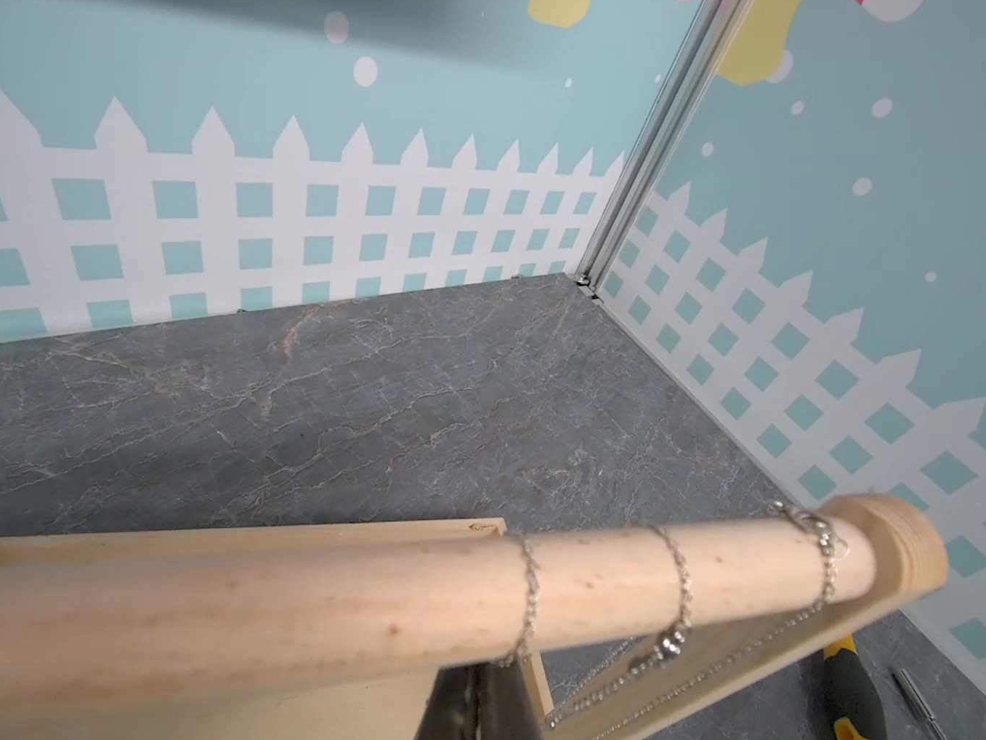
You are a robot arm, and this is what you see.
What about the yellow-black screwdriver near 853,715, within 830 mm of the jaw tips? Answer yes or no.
yes

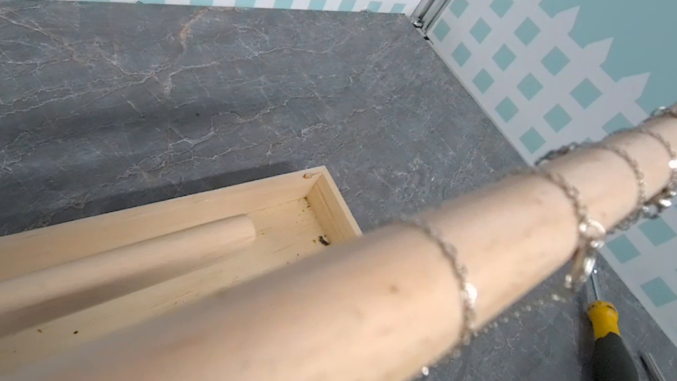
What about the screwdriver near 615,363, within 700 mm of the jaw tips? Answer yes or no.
yes

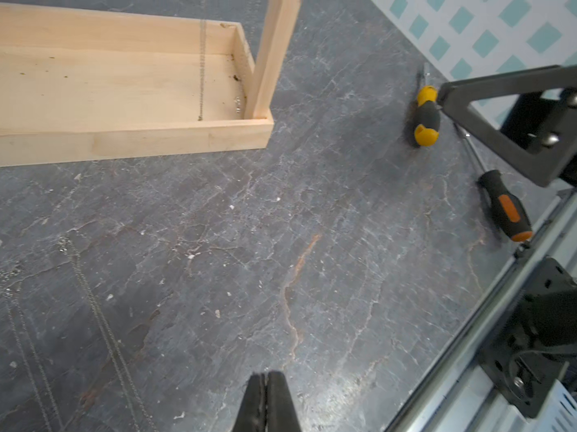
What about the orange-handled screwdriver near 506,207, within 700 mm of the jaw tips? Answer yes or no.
yes

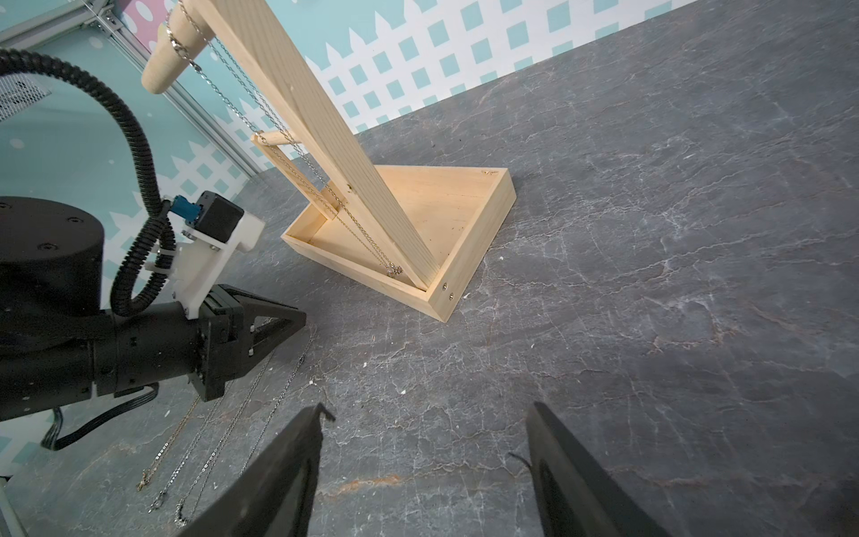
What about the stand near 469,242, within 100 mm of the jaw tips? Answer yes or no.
no

